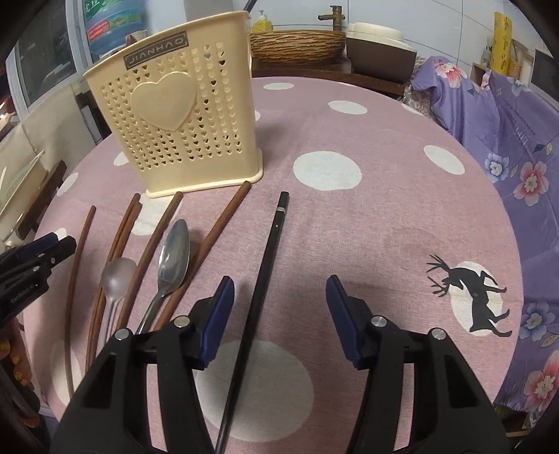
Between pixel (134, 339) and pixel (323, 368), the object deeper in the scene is pixel (323, 368).
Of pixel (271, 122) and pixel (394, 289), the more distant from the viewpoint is pixel (271, 122).
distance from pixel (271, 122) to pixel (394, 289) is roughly 11 in
